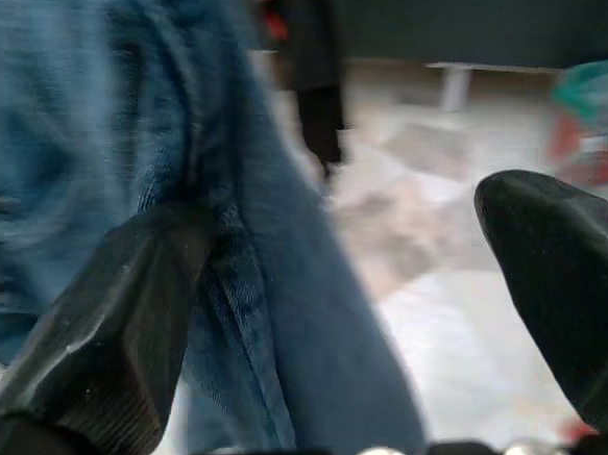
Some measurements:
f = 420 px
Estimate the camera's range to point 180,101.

Roughly 8.2cm

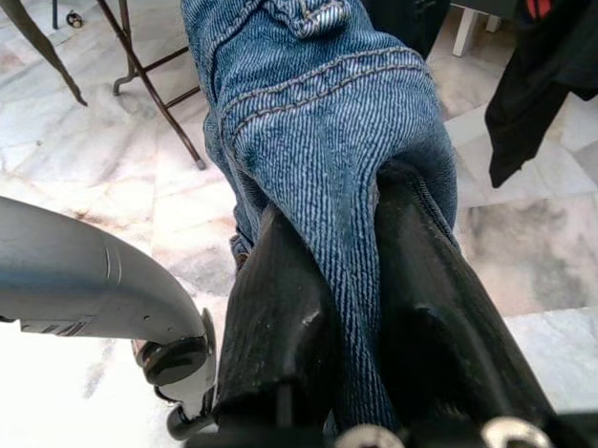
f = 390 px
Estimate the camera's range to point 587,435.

Roughly 5.9cm

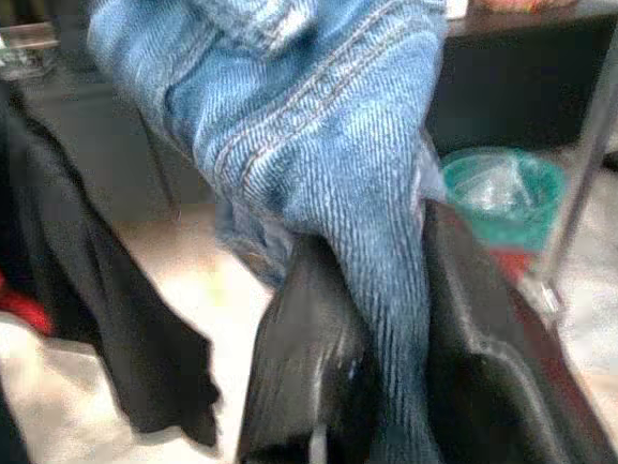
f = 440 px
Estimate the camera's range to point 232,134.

Roughly 8.9cm

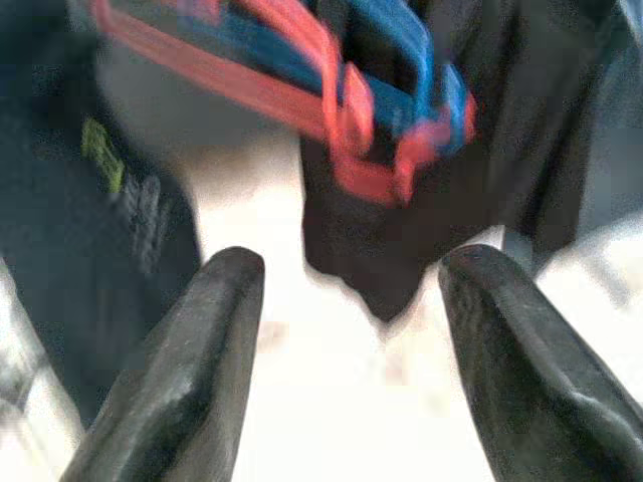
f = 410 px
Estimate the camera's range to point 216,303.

Roughly 6.8cm

